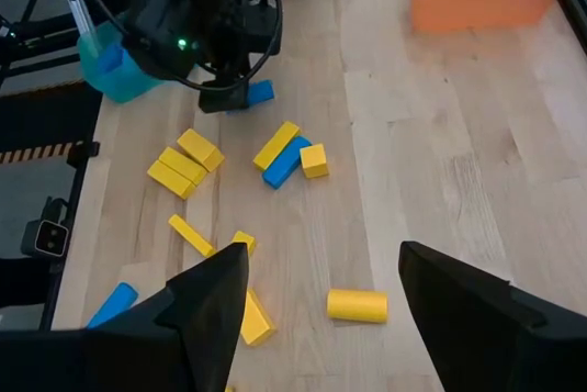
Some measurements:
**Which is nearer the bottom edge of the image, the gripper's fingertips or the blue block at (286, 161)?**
the gripper's fingertips

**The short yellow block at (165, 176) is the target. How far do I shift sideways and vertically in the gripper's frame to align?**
190 mm to the left / 93 mm down

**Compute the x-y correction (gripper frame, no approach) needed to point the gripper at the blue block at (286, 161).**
18 mm to the left / 65 mm down

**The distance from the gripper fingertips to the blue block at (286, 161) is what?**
around 359 mm

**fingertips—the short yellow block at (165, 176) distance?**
around 435 mm

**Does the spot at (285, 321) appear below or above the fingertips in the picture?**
below

